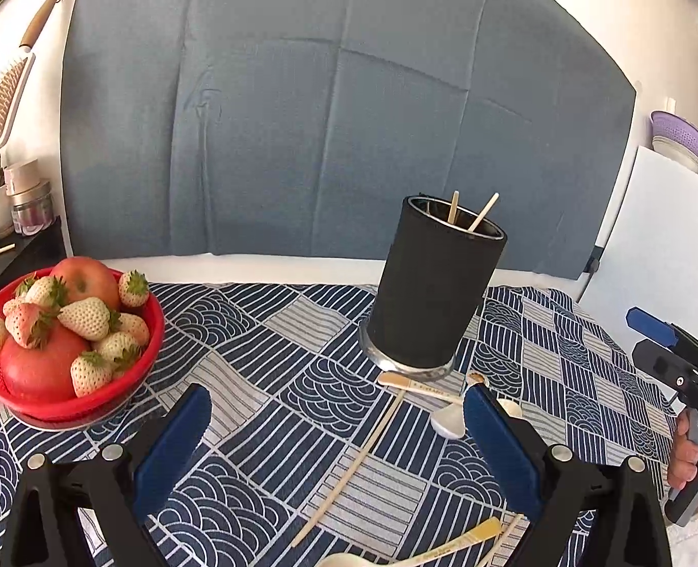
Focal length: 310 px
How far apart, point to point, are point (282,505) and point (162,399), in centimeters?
13.0 cm.
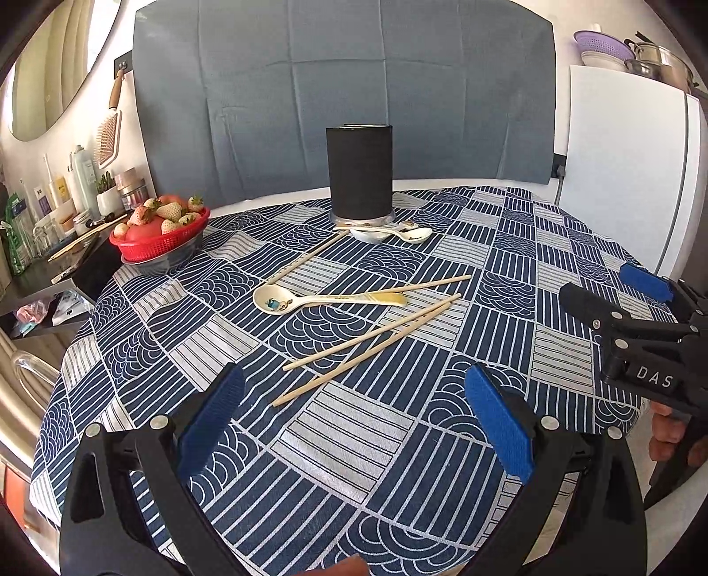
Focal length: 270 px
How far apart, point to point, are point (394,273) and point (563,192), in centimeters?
86.9 cm.
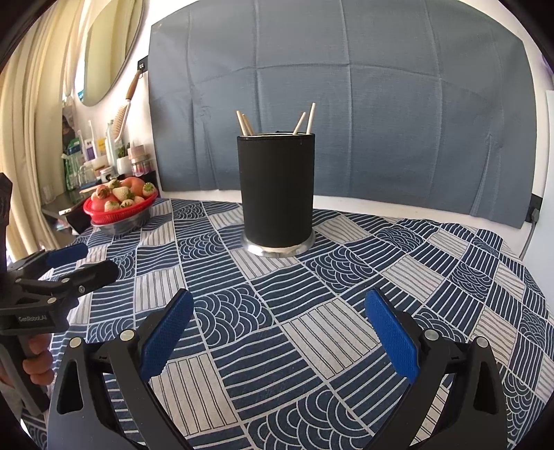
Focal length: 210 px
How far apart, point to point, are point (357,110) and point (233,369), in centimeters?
46.8 cm.
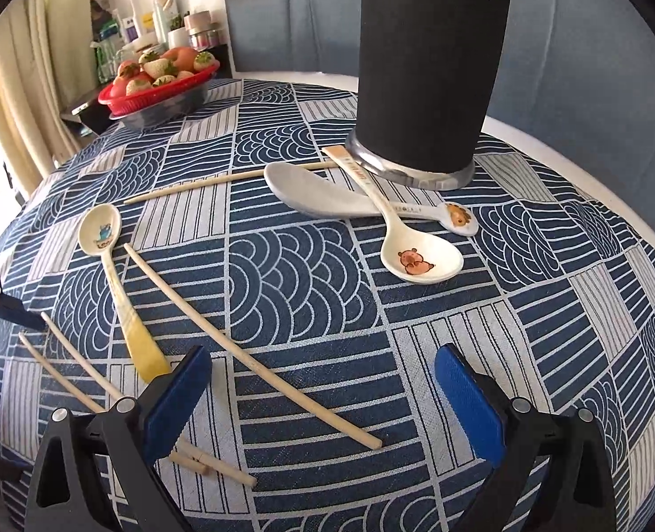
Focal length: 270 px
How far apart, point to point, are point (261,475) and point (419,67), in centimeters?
22.3 cm.
